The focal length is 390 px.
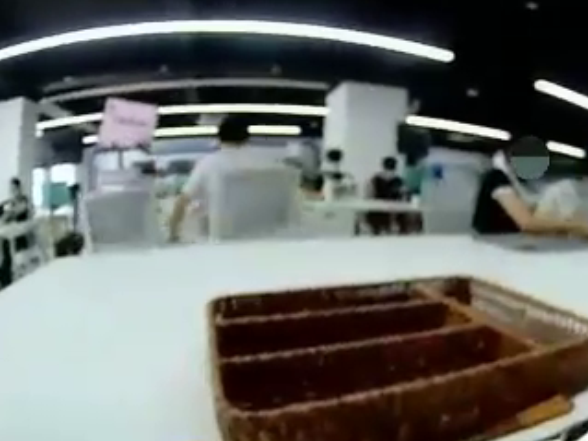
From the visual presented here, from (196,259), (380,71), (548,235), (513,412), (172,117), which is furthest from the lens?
(172,117)

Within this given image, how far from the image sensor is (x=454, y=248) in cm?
102.5

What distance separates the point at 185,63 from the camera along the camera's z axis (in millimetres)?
4395

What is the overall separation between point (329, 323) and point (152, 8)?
3.542m

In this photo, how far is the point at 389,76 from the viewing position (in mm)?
4265

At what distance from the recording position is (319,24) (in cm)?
331.7

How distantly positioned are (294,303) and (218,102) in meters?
4.970

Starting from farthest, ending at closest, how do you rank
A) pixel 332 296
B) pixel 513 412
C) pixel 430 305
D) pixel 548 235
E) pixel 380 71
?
pixel 380 71
pixel 548 235
pixel 332 296
pixel 430 305
pixel 513 412

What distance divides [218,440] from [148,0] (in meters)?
3.542

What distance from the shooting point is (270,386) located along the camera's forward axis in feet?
0.924

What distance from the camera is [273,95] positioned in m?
4.951

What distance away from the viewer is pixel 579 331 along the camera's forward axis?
30.4 centimetres

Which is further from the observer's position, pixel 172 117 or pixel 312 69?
pixel 172 117

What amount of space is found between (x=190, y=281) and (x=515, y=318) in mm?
560

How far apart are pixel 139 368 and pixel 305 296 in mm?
206

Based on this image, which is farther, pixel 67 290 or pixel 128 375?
pixel 67 290

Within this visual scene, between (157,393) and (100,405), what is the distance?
57 mm

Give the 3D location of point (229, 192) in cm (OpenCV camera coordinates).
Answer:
(-33.4, -14.6, 199.7)

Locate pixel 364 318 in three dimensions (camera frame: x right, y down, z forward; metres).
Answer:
(0.070, 0.099, 0.384)

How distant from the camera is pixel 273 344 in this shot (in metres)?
0.363

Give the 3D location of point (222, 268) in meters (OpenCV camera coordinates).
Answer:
(-0.154, 0.097, 0.819)

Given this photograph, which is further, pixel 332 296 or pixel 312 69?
pixel 312 69

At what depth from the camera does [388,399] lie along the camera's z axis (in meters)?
0.211
